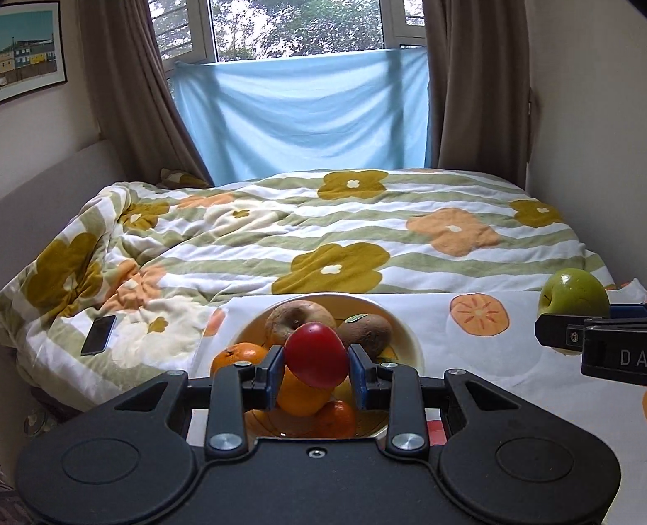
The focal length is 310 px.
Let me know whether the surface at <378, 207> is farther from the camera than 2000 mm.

no

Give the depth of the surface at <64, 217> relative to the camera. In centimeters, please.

93.0

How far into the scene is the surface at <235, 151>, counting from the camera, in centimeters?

155.0

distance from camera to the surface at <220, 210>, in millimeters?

1076

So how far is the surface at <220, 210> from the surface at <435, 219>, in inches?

29.4

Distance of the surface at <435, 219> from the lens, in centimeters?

93.4

